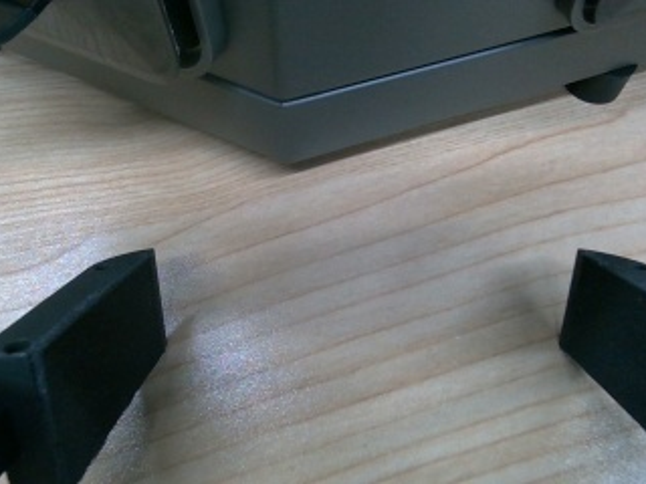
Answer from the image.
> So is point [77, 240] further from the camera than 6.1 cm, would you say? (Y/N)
Y
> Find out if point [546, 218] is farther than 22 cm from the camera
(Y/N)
N
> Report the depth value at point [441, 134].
~11.6 cm
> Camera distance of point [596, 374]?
~7.5 cm
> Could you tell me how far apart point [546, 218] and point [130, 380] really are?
~9.4 cm
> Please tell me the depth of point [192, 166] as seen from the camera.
~11.0 cm
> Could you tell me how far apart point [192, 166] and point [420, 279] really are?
~6.2 cm
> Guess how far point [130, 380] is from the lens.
~6.8 cm
